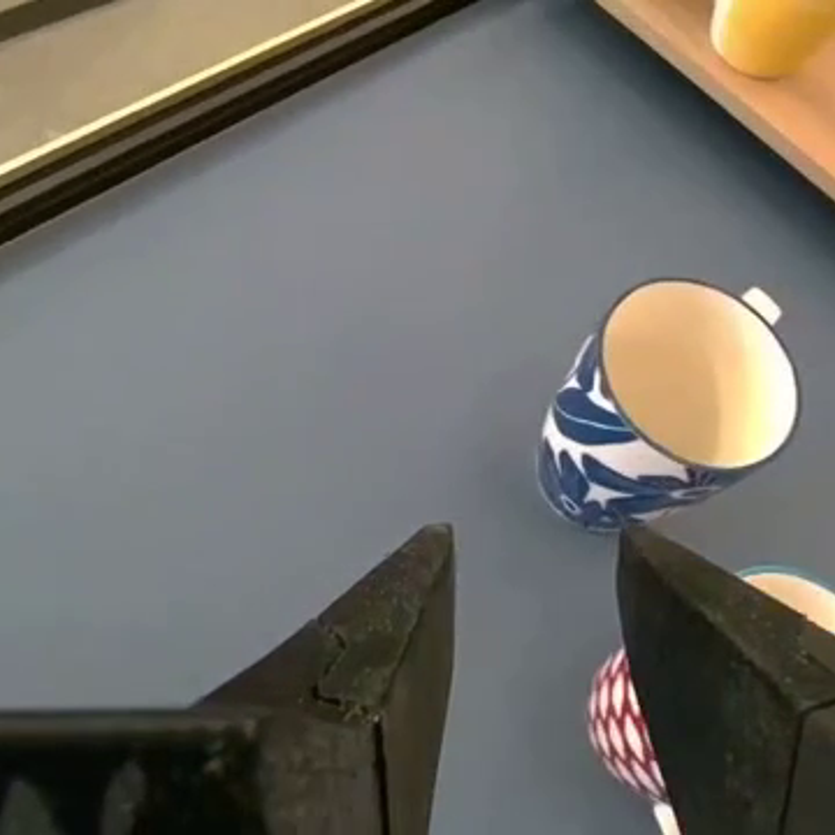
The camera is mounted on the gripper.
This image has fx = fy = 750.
What tool-frame translation puts the tip on the red-and-white patterned mug at (615, 722)?
(A) right 1.7 in; down 5.8 in; forward 5.2 in
(B) right 1.7 in; up 5.8 in; forward 5.2 in
(C) left 1.7 in; down 5.8 in; forward 5.2 in
(D) left 1.7 in; up 5.8 in; forward 5.2 in
=> (A) right 1.7 in; down 5.8 in; forward 5.2 in
How far ahead of the fingertips, in the direction they point, is the blue-patterned mug at (673, 414)?
(A) 8.3 in
(B) 24.7 in
(C) 14.3 in
=> (A) 8.3 in
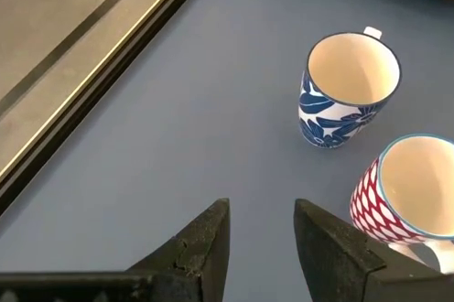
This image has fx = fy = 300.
What tool-frame translation puts the tip on the blue-flowered mug at (350, 83)?
(A) right 4.2 in; up 1.0 in; forward 8.4 in
(B) left 4.2 in; down 1.0 in; forward 8.4 in
(C) left 4.2 in; up 1.0 in; forward 8.4 in
(D) right 4.2 in; down 1.0 in; forward 8.4 in
=> (A) right 4.2 in; up 1.0 in; forward 8.4 in
How far ahead of the fingertips, in the direction they point, is the red-and-white patterned mug at (421, 202)?
(A) 4.3 in
(B) 6.2 in
=> (B) 6.2 in
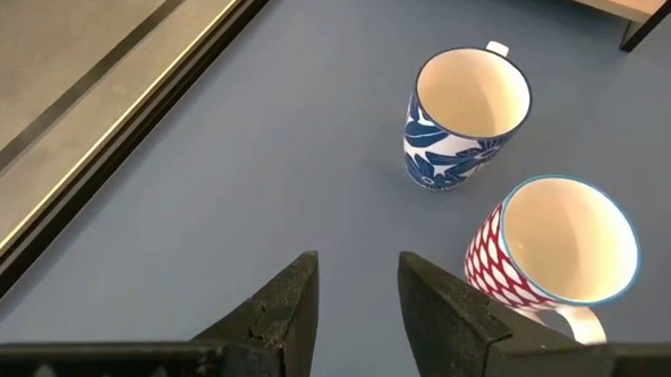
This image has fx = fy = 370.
What tool-frame translation puts the tip on the blue-patterned mug at (470, 101)?
(A) left 4.2 in; up 1.2 in; forward 8.3 in
(B) right 4.2 in; down 1.2 in; forward 8.3 in
(C) right 4.2 in; up 1.2 in; forward 8.3 in
(D) left 4.2 in; down 1.2 in; forward 8.3 in
=> (C) right 4.2 in; up 1.2 in; forward 8.3 in
How far ahead of the fingertips, in the direction they point, is the red-and-white patterned mug at (553, 251)?
(A) 9.3 in
(B) 4.0 in
(C) 2.6 in
(D) 6.1 in
=> (D) 6.1 in
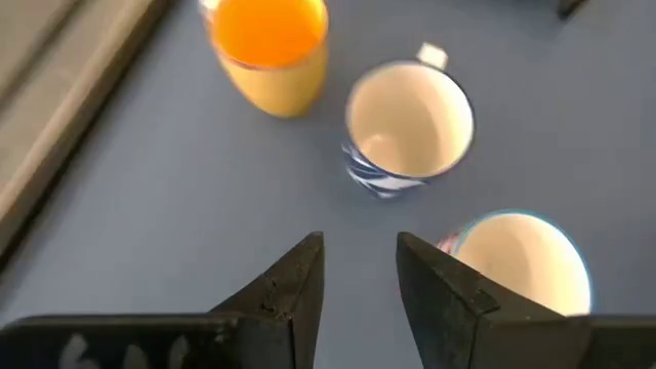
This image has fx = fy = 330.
What tool-frame translation puts the tip on the orange mug at (268, 34)?
(A) right 2.4 in; up 3.2 in; forward 7.8 in
(B) right 2.4 in; down 3.2 in; forward 7.8 in
(C) left 2.4 in; up 3.2 in; forward 7.8 in
(D) left 2.4 in; down 3.2 in; forward 7.8 in
=> (C) left 2.4 in; up 3.2 in; forward 7.8 in
How far ahead of the fingertips, in the direction they point, is the blue-flowered mug at (510, 244)?
(A) 4.3 in
(B) 15.9 in
(C) 10.3 in
(D) 6.7 in
=> (A) 4.3 in
